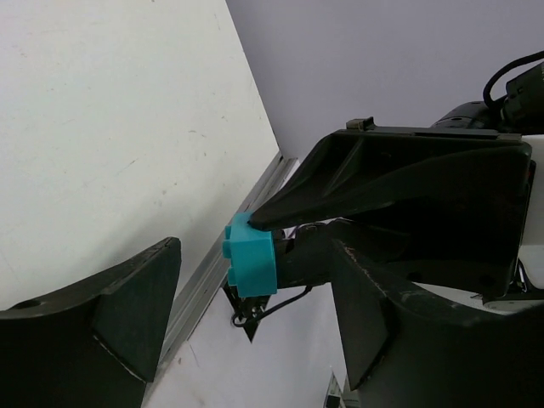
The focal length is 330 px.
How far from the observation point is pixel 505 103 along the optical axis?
8.23 inches

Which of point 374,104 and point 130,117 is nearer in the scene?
point 130,117

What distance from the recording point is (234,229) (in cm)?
16.4

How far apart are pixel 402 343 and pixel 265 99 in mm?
671

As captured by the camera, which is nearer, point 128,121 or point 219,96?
point 128,121

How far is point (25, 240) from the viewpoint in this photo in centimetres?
25.6

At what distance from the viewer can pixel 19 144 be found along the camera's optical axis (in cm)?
25.8

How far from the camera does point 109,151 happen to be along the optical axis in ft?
1.08

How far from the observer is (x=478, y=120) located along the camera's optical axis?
8.65 inches

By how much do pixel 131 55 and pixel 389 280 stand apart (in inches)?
14.92

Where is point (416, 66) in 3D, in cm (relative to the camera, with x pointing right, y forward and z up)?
(26.1, 57.4, 24.4)

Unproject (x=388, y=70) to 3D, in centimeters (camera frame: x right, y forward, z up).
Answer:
(21.8, 59.1, 24.5)

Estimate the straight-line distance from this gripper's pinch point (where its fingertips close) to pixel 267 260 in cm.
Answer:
1.4

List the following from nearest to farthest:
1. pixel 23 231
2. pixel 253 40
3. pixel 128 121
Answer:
pixel 23 231, pixel 128 121, pixel 253 40

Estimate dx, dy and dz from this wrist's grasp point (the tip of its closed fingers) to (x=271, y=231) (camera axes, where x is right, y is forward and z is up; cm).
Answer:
(0.8, 1.3, 0.5)

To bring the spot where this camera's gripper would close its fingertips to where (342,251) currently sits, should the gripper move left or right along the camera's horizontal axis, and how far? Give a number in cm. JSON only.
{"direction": "right", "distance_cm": 3.4}

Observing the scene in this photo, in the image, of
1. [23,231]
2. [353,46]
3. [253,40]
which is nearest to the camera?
[23,231]

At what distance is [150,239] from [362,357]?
312mm

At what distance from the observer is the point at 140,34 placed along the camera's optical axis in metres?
0.38

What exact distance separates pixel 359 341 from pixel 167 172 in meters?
0.34

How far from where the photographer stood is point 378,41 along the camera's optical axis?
570 millimetres

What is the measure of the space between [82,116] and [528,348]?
13.79 inches

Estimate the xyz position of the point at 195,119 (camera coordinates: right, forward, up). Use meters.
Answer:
(-0.096, 0.457, 0.120)

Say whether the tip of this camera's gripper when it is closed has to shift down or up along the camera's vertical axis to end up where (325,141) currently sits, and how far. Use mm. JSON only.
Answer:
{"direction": "up", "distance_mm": 55}

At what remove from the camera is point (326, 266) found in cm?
17.6

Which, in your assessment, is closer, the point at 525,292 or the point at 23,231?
the point at 23,231

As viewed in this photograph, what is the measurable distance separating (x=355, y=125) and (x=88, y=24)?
0.29 meters
